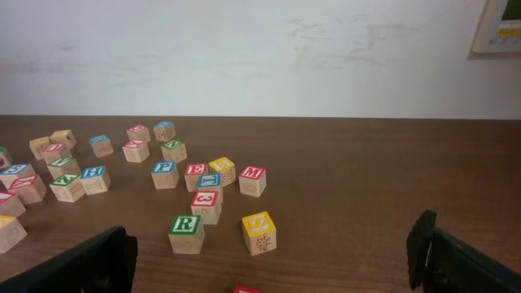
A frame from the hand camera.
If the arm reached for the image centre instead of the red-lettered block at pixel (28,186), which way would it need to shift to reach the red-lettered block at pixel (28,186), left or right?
left
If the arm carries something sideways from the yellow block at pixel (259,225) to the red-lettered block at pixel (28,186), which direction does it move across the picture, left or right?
left
